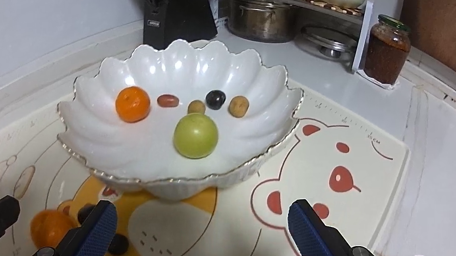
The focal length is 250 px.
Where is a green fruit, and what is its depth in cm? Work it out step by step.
Position in the image: (195, 138)
Endpoints: (190, 158), (201, 113)
Size in the image = sqrt((201 - 190)^2 + (158 - 113)^2) = 46 px
Physical size ≈ 4.9 cm
Depth = focal length * physical size / size in the image = 250 * 4.9 / 46 = 26.6 cm
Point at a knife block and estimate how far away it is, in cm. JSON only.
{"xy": [182, 14], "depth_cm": 47.4}
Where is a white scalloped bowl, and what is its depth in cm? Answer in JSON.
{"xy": [129, 156], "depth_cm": 27.7}
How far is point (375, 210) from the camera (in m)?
0.21
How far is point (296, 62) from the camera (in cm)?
48.9
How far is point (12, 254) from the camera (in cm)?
17.8
